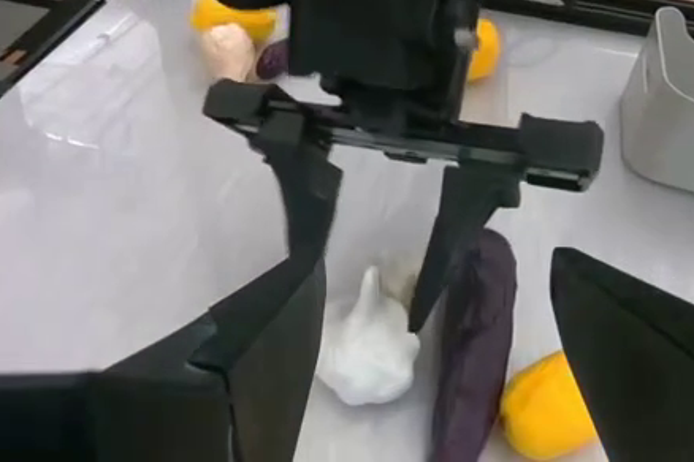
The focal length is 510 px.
- If this photo were rotated a quarter turn clockwise, would the yellow fruit at (257, 27) end up below or above the dark purple eggplant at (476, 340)?
1: below
2: above
- 2
- Would pushing the dark purple eggplant to the left, as seen from the camera, move it toward the yellow fruit at (257, 27)?
1: no
2: yes
- 2
- Suppose a depth sensor read the yellow fruit at (257, 27) as exactly as far away as the dark purple eggplant, and the reading for the dark purple eggplant was accurate. Was the reading for the yellow fruit at (257, 27) too low or too high?
1: too low
2: too high
- 1
- If a cord tied at the lens exactly reached the yellow fruit at (257, 27), would it be too short for the dark purple eggplant?
1: yes
2: no
- 2
